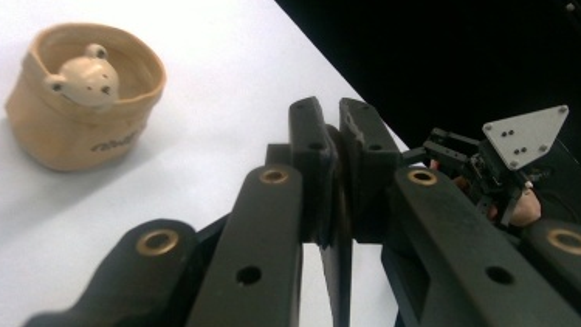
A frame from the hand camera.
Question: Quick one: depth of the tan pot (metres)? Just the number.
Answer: 0.207

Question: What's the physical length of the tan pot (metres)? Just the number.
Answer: 0.106

